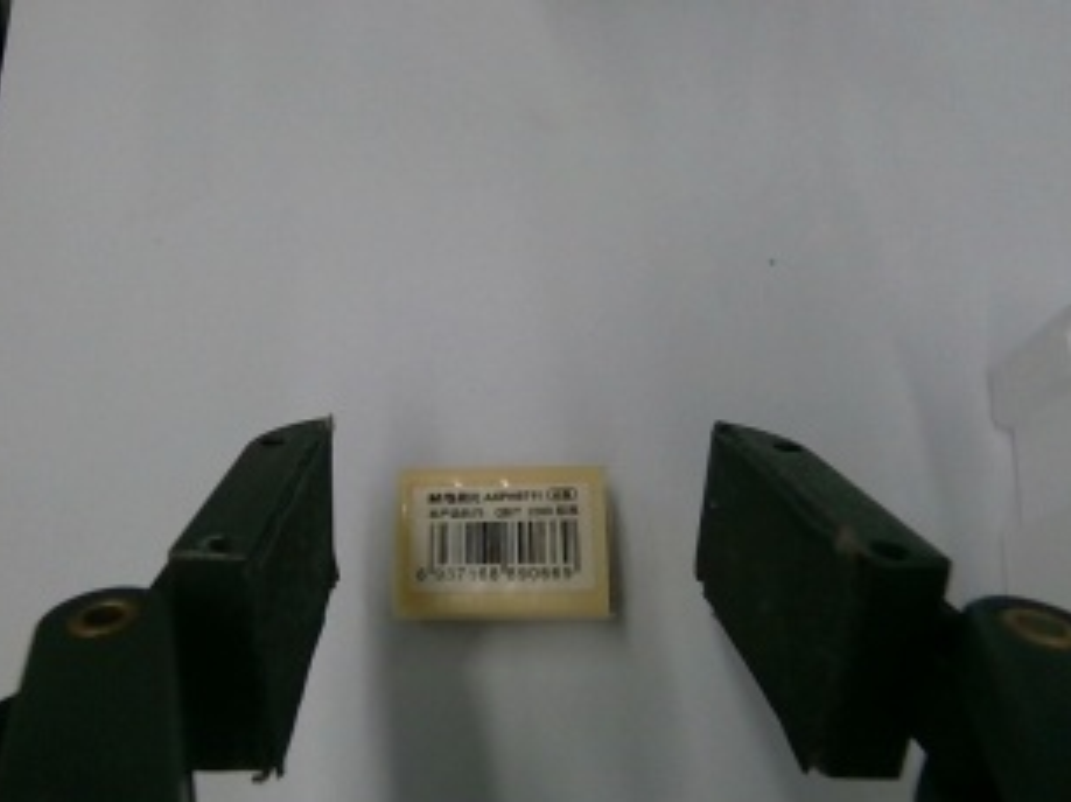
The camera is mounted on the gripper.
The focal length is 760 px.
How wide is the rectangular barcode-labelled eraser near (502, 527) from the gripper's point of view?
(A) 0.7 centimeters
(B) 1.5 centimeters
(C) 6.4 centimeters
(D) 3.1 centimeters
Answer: D
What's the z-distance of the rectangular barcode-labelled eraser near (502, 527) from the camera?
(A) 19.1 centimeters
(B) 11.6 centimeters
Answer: B
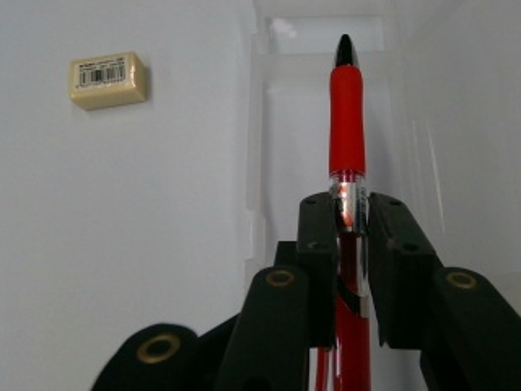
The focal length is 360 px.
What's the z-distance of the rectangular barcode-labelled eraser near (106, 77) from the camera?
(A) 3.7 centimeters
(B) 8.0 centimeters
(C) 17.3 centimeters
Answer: C
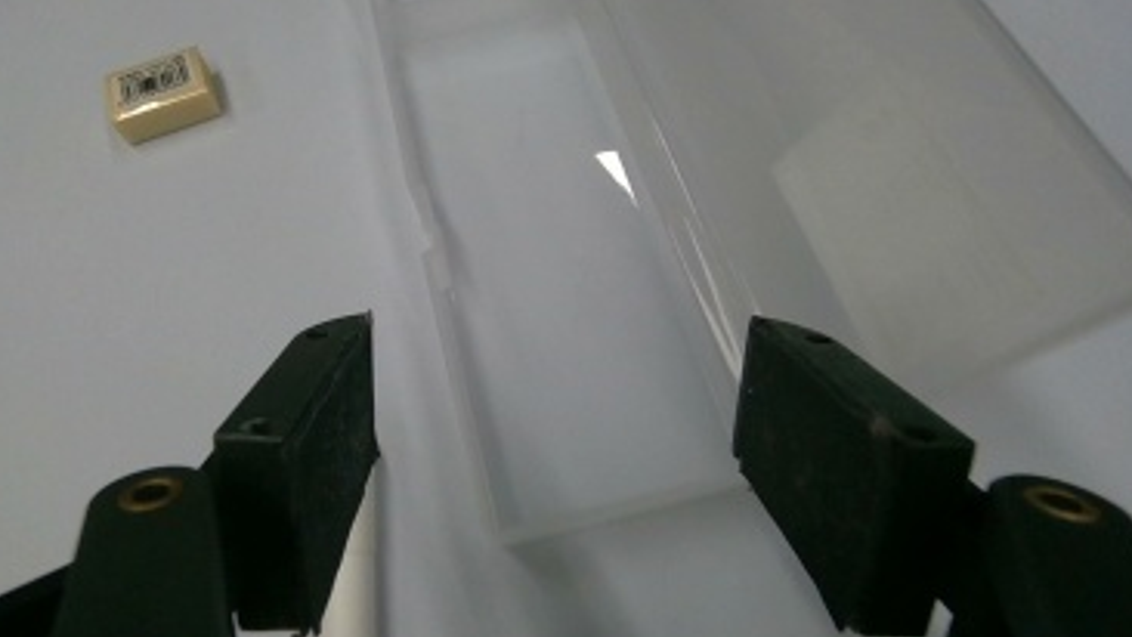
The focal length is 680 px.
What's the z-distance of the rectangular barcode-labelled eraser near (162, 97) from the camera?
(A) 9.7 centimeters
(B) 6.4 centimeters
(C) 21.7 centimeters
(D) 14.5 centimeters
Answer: C
